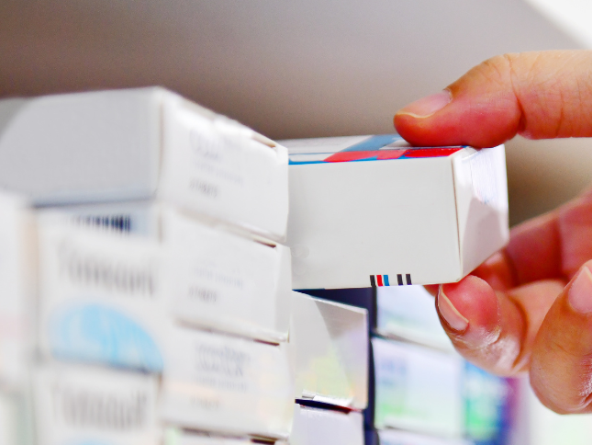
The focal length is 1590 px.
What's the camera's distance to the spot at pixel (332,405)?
About 51.5cm.
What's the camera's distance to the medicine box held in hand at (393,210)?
About 48.5cm.
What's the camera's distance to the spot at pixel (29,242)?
About 38.7cm.
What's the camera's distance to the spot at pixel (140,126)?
About 41.6cm.
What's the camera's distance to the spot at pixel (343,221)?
About 48.8cm.
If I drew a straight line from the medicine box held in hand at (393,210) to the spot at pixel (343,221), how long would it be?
Roughly 1.6cm in a straight line.
